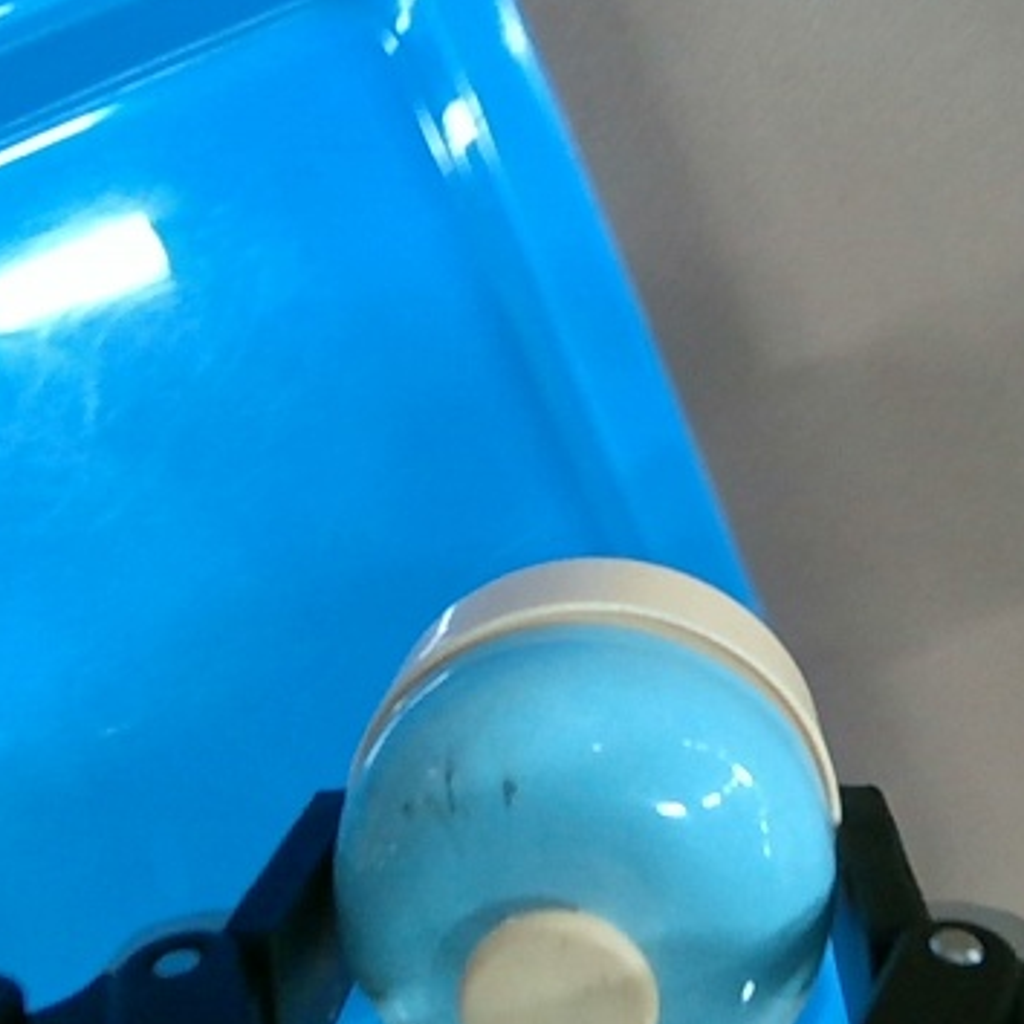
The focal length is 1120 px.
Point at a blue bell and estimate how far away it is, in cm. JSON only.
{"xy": [579, 840], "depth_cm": 11.3}
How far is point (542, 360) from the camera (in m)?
0.218
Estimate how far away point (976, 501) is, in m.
0.233
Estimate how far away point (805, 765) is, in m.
0.127
